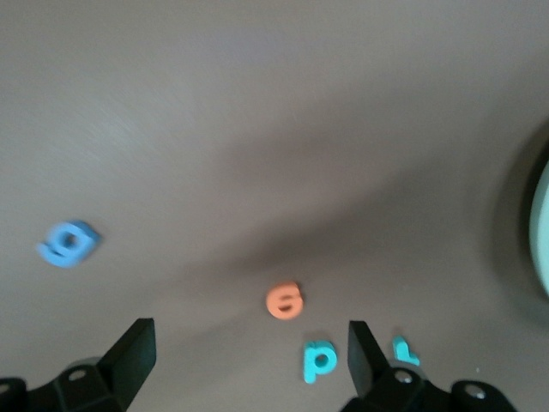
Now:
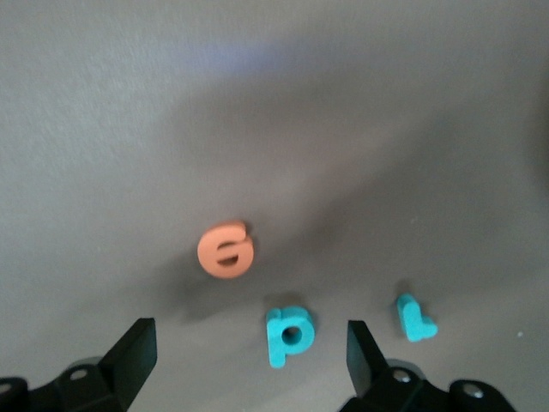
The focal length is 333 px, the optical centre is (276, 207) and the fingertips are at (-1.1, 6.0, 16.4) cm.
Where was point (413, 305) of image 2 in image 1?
[403, 344]
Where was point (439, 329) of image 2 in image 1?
[421, 362]
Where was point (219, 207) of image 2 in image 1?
[280, 271]
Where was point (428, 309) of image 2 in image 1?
[413, 347]
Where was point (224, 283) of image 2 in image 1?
[279, 322]
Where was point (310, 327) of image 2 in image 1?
[334, 355]
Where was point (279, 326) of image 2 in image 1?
[313, 353]
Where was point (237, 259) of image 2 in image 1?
[291, 307]
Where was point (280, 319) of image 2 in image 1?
[314, 348]
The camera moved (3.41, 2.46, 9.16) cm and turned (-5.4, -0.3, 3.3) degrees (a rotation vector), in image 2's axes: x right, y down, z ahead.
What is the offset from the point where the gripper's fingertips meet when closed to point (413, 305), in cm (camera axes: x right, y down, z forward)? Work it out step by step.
Same point in image 1: (403, 344)
Lens distortion: small
Corrected for the turn = (403, 344) rotated by (5.4, 0.3, -3.3) degrees = (407, 302)
Disparity in x = 407 − 413 = -6 px, too small to triangulate
Depth ≈ 16.9 cm
Right of the camera = (x − centre x) × depth ÷ focal length = (413 − 276) × 16.9 ÷ 333 = 7.0 cm
Down from the camera = (y − centre y) × depth ÷ focal length = (305 − 207) × 16.9 ÷ 333 = 5.0 cm
Offset = (right, down, depth) − fingertips = (7.0, 5.0, 16.9) − (-1.1, 6.0, 16.4) = (8.1, -1.0, 0.5) cm
Between the fingers? no
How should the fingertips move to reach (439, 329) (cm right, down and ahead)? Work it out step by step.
Same point in image 1: (421, 362)
Lens distortion: small, but the shift is too small to rely on once the turn is undone
Depth ≈ 18.4 cm
Right of the camera = (x − centre x) × depth ÷ focal length = (439 − 276) × 18.4 ÷ 333 = 9.0 cm
Down from the camera = (y − centre y) × depth ÷ focal length = (329 − 207) × 18.4 ÷ 333 = 6.7 cm
Offset = (right, down, depth) − fingertips = (9.0, 6.7, 18.4) − (-1.1, 6.0, 16.4) = (10.1, 0.7, 2.0) cm
Between the fingers? no
